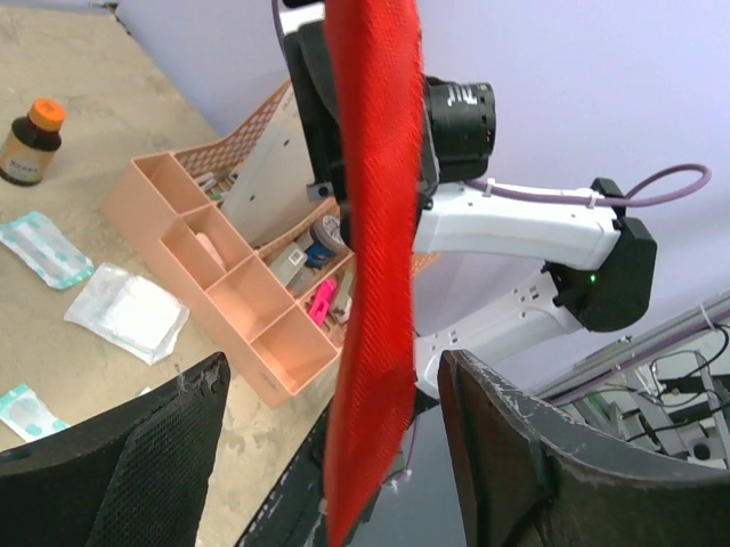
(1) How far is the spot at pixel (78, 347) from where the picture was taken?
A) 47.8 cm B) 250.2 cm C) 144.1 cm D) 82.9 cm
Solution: A) 47.8 cm
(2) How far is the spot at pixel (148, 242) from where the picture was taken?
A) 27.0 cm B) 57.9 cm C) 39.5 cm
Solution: B) 57.9 cm
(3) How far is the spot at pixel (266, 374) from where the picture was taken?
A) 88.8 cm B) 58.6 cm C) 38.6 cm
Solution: B) 58.6 cm
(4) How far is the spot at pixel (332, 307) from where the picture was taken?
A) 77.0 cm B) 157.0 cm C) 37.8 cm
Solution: A) 77.0 cm
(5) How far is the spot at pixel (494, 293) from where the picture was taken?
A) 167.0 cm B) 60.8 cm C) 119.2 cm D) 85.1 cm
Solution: D) 85.1 cm
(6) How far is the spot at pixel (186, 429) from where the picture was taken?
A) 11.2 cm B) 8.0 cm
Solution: A) 11.2 cm
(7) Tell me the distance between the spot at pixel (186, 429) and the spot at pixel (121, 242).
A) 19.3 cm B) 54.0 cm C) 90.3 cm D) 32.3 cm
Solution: B) 54.0 cm
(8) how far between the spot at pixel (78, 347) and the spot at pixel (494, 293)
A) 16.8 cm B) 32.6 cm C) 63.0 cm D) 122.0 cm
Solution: C) 63.0 cm
